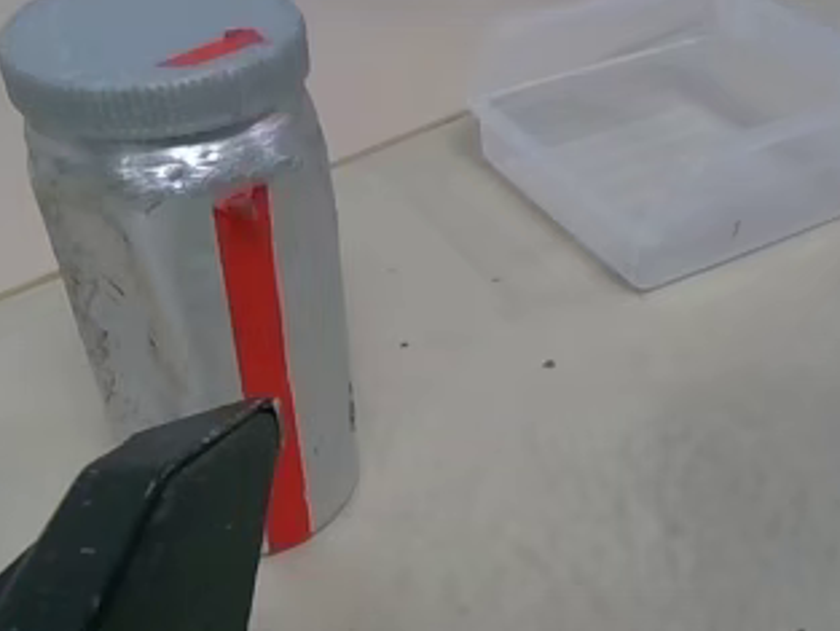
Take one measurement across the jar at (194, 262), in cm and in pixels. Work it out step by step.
Physical size ≈ 4.9 cm
Edge pixels: (66, 285), (335, 239)
Apparent size = √((335 − 66)² + (285 − 239)²) = 273 px
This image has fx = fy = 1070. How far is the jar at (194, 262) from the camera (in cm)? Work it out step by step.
Depth = focal length × physical size / apparent size = 1070 × 4.9 / 273 = 19.2 cm
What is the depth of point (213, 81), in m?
0.166
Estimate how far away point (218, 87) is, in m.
0.167
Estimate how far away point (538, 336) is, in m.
0.287
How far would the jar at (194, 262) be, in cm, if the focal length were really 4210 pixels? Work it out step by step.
Depth = focal length × physical size / apparent size = 4210 × 4.9 / 273 = 75.6 cm
